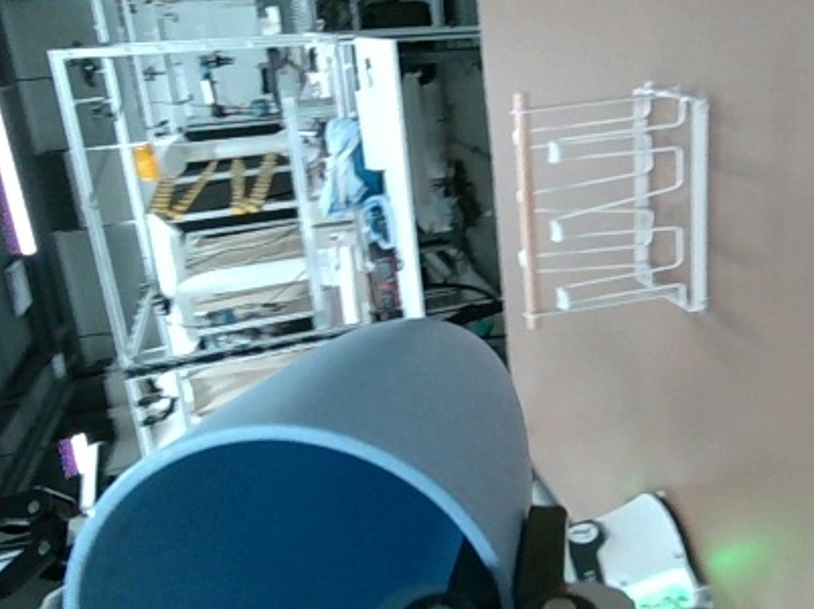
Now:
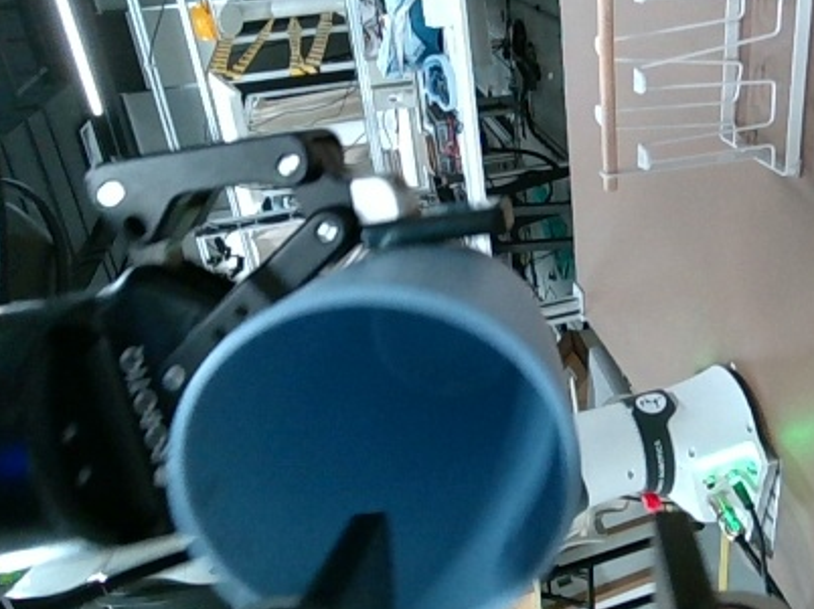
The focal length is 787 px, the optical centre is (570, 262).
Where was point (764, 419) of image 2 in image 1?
[692, 545]
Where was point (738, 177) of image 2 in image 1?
[652, 314]
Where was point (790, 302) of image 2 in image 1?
[707, 429]
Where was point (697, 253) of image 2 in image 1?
[623, 385]
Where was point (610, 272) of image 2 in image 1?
[544, 404]
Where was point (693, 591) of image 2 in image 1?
on the gripper
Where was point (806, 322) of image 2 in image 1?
[722, 448]
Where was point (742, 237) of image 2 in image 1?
[661, 369]
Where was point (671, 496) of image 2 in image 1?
out of view
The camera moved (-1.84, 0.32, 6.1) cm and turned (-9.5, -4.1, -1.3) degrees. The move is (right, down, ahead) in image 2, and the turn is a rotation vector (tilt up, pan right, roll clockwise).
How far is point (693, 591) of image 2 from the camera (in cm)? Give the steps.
Same point in image 1: it moves with the camera, so can't triangulate
Depth by eye: about 12.5 cm
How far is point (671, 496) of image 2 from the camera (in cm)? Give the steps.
Same point in image 1: out of view, so can't triangulate
Depth by eye: about 92.8 cm
